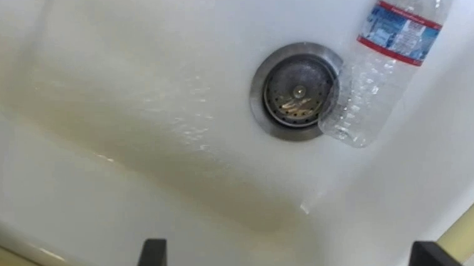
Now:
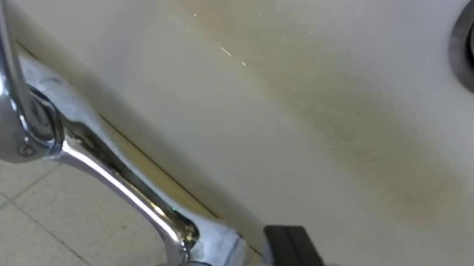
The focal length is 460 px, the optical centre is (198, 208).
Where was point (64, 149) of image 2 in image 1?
out of view
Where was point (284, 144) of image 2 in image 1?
[149, 212]
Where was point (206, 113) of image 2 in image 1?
[73, 207]
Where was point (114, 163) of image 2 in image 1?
out of view
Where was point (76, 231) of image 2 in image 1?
out of view
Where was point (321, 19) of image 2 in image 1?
[150, 107]
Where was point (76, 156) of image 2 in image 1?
out of view
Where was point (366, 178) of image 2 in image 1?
[226, 219]
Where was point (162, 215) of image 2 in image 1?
out of view
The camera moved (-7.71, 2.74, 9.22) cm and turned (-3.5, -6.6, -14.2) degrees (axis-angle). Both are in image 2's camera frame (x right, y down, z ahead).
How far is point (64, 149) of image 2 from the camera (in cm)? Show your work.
Same point in image 1: out of view, so can't triangulate
Depth ≈ 19.9 cm
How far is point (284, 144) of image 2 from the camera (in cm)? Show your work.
Same point in image 1: (149, 212)
Lens distortion: small
Corrected for the turn = (149, 212) rotated by (3.5, 6.6, 14.2) degrees = (206, 179)
Parallax in x = 206 - 284 = -78 px
Pixels from centre = 206 - 198 = 8 px
Depth = (focal length × move right - pixels from centre × move ahead) / parallax = (460 × (-7.71) - 8 × 9.22) / (-78) = (-3546.6 - 73.76) / (-78) = -3620.36 / (-78) = 46.4 cm
